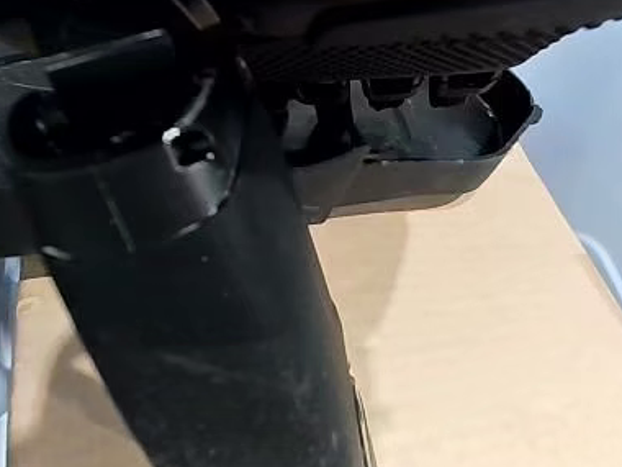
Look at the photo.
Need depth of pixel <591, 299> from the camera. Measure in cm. 21.6 cm
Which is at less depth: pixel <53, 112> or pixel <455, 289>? pixel <53, 112>
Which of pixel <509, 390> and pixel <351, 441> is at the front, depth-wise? pixel <351, 441>
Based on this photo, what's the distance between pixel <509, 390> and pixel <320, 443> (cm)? 12.3 cm
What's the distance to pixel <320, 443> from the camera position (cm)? 8.5 cm
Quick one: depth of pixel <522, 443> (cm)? 17.4 cm
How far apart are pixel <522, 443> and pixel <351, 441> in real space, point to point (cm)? 11.3 cm
